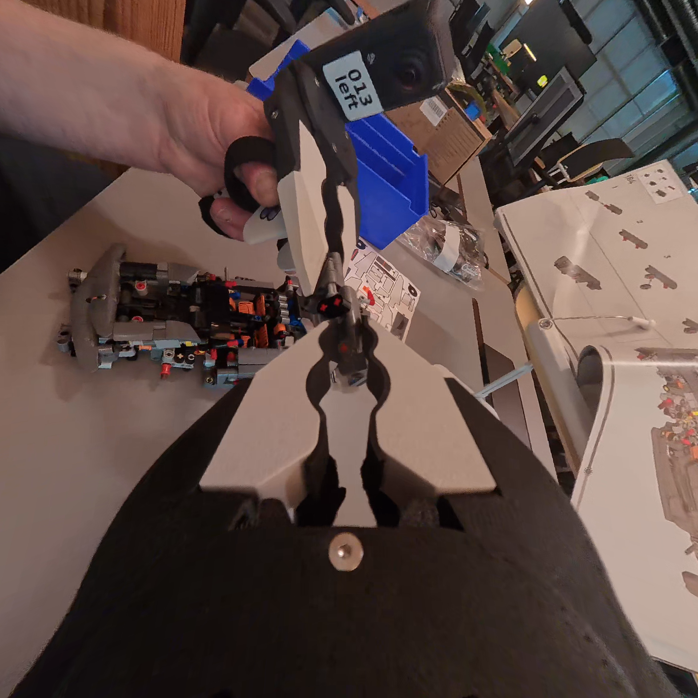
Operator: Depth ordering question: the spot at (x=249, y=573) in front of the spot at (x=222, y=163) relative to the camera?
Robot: Yes.
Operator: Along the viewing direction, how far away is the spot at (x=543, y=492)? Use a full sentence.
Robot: The photo places the spot at (x=543, y=492) at a depth of 2.5 inches.
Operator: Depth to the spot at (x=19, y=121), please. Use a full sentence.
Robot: The photo places the spot at (x=19, y=121) at a depth of 8.2 inches.
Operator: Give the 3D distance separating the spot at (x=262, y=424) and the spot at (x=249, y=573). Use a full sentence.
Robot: The distance of the spot at (x=262, y=424) from the spot at (x=249, y=573) is about 1.4 inches.
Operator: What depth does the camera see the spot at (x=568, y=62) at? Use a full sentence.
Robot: The spot at (x=568, y=62) has a depth from the camera of 178.5 inches.
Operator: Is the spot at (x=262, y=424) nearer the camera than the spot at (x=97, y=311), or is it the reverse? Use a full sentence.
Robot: Checking the spot at (x=262, y=424) against the spot at (x=97, y=311), the one with less depth is the spot at (x=262, y=424).
